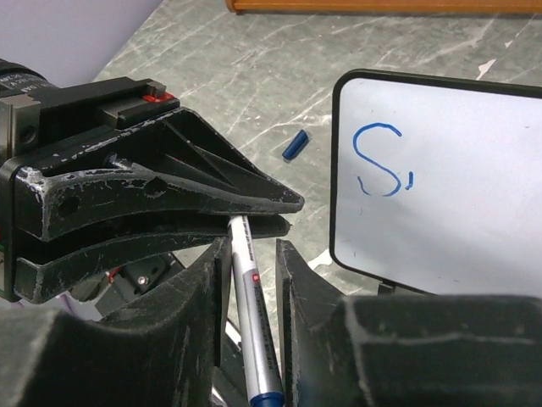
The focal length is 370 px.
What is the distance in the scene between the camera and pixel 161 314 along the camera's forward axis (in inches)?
2.94

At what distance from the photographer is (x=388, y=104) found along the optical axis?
0.258 m

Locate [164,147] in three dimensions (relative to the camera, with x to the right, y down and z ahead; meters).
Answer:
(-0.050, -0.026, 0.171)

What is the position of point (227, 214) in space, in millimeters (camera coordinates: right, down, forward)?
(-20, 5, 168)

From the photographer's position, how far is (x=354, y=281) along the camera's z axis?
40.3 centimetres

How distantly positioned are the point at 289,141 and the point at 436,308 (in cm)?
45.2

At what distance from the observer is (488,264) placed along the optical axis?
301 mm

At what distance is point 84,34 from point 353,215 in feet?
1.774

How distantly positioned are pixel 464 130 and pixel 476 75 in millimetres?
233

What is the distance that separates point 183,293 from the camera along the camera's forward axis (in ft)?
0.283

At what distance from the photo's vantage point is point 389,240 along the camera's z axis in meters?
0.336

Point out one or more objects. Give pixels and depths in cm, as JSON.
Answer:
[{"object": "blue marker cap", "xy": [295, 145], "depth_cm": 46.1}, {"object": "whiteboard", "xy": [495, 195], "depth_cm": 26.1}]

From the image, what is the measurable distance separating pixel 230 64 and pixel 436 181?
37.7cm

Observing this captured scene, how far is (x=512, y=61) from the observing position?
0.414 m

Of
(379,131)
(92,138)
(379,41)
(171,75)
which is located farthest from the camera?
(171,75)

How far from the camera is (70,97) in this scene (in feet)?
0.445

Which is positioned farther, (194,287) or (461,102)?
(461,102)

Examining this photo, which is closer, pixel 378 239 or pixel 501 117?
pixel 501 117
